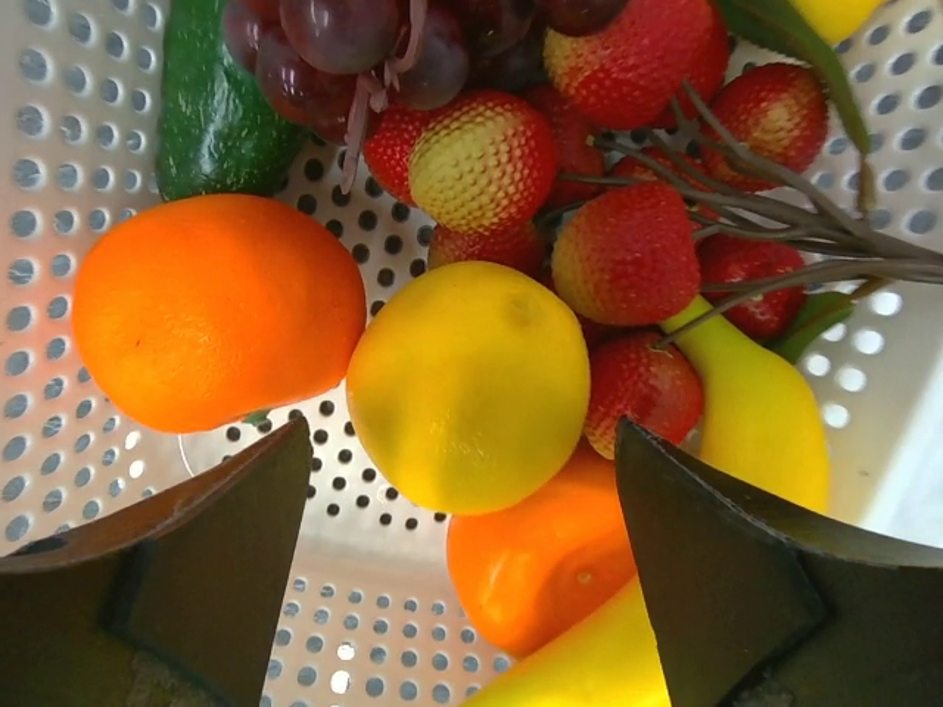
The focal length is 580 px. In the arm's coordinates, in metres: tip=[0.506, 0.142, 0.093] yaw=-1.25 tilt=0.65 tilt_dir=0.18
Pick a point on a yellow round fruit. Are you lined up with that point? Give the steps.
Yellow round fruit: at (469, 368)
Going straight down, the gripper lands at: (461, 435)
Offset right in the picture ≈ -0.001 m
Offset up in the picture ≈ 0.022 m
Picture right, in the arm's axes = (cos(yaw), sin(yaw)) = (cos(-1.25), sin(-1.25)) = (0.315, -0.949)
Picture up, in the arm's axes = (-sin(yaw), cos(yaw)) = (0.949, 0.315)
Move = offset right · picture right + offset up · picture up = -0.001 · (0.315, -0.949) + 0.022 · (0.949, 0.315) = (0.021, 0.008) m
Target = tip + move = (0.506, 0.142) + (0.021, 0.008) = (0.527, 0.150) m
Length of the move = √(0.021² + 0.008²) = 0.022 m
Lined up (within 0.02 m)? 0.022 ≥ 0.02, so no
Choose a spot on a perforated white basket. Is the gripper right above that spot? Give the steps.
Perforated white basket: at (374, 632)
Going straight down, the gripper lands at: (461, 435)
Offset right in the picture ≈ -0.028 m
Offset up in the picture ≈ -0.091 m
Picture right, in the arm's axes = (cos(yaw), sin(yaw)) = (cos(-1.25), sin(-1.25)) = (0.315, -0.949)
Picture up, in the arm's axes = (-sin(yaw), cos(yaw)) = (0.949, 0.315)
Move = offset right · picture right + offset up · picture up = -0.028 · (0.315, -0.949) + (-0.091) · (0.949, 0.315) = (-0.095, -0.002) m
Target = tip + move = (0.506, 0.142) + (-0.095, -0.002) = (0.411, 0.140) m
Length of the move = √((-0.095)² + (-0.002)²) = 0.095 m
Lined up (within 0.02 m)? 0.095 ≥ 0.02, so no
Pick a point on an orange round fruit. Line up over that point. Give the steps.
Orange round fruit: at (221, 308)
Going straight down, the gripper lands at: (461, 435)
Offset right in the picture ≈ -0.055 m
Offset up in the picture ≈ 0.035 m
Picture right, in the arm's axes = (cos(yaw), sin(yaw)) = (cos(-1.25), sin(-1.25)) = (0.315, -0.949)
Picture up, in the arm's axes = (-sin(yaw), cos(yaw)) = (0.949, 0.315)
Move = offset right · picture right + offset up · picture up = -0.055 · (0.315, -0.949) + 0.035 · (0.949, 0.315) = (0.016, 0.063) m
Target = tip + move = (0.506, 0.142) + (0.016, 0.063) = (0.522, 0.205) m
Length of the move = √(0.016² + 0.063²) = 0.065 m
Lined up to begin with (within 0.02 m)? 0.065 ≥ 0.02, so no
